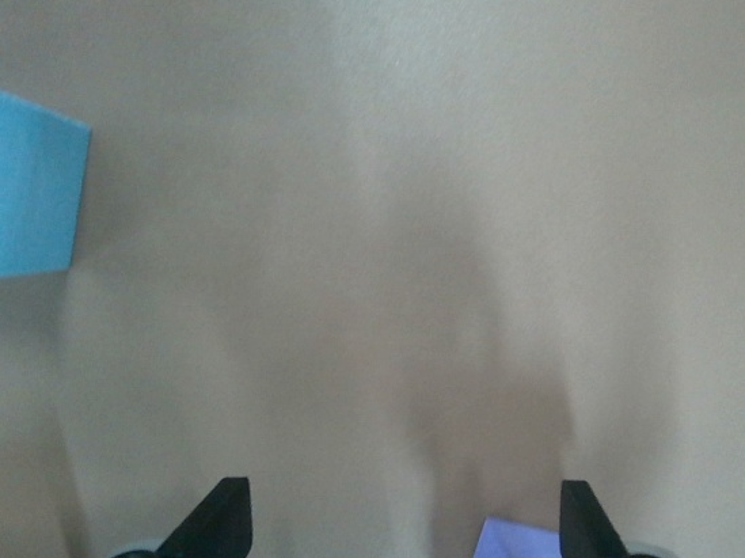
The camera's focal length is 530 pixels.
Compute the x-y correction (end-effector frame, no approach) needed to point the gripper at the blue block at x=44, y=145. In inches, please. Answer in a sentence.
Answer:
Relative to where the gripper currently aims, the blue block at x=44, y=145 lies 5.3in to the left and 4.7in up.
How far back from the lens is the blue block at x=44, y=145, in inches? Answer in a sentence.
Answer:
Judging by eye, the blue block at x=44, y=145 is 7.6in from the camera.
